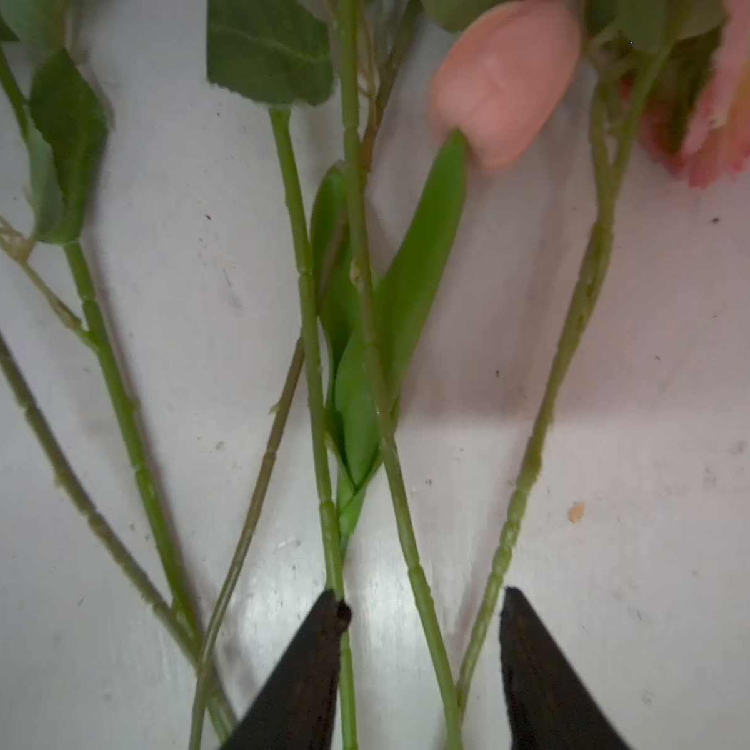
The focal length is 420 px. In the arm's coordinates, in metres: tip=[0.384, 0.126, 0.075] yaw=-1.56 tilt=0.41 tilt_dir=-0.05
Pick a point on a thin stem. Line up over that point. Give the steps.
Thin stem: pixel (389, 444)
Where the gripper would land: (415, 511)
Offset right in the image ~ -0.010 m
Offset up in the image ~ 0.026 m
Image right, in the arm's axes = (cos(yaw), sin(yaw)) = (cos(-1.56), sin(-1.56)) = (0.011, -1.000)
Image up, in the arm's axes = (-sin(yaw), cos(yaw)) = (1.000, 0.011)
Move = offset right * image right + offset up * image up = -0.010 * (0.011, -1.000) + 0.026 * (1.000, 0.011) = (0.026, 0.010) m
Target = tip + move = (0.384, 0.126) + (0.026, 0.010) = (0.410, 0.136) m
Length of the move = sqrt(0.026**2 + 0.010**2) = 0.028 m
Lined up before moving (within 0.02 m)? 0.028 >= 0.02, so no
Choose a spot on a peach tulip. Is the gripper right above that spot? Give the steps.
Peach tulip: pixel (501, 82)
Where the gripper would land: (415, 511)
Offset right in the image ~ 0.022 m
Offset up in the image ~ 0.125 m
Image right, in the arm's axes = (cos(yaw), sin(yaw)) = (cos(-1.56), sin(-1.56)) = (0.011, -1.000)
Image up, in the arm's axes = (-sin(yaw), cos(yaw)) = (1.000, 0.011)
Move = offset right * image right + offset up * image up = 0.022 * (0.011, -1.000) + 0.125 * (1.000, 0.011) = (0.125, -0.021) m
Target = tip + move = (0.384, 0.126) + (0.125, -0.021) = (0.509, 0.105) m
Length of the move = sqrt(0.125**2 + (-0.021)**2) = 0.127 m
Lined up (within 0.02 m)? 0.127 >= 0.02, so no
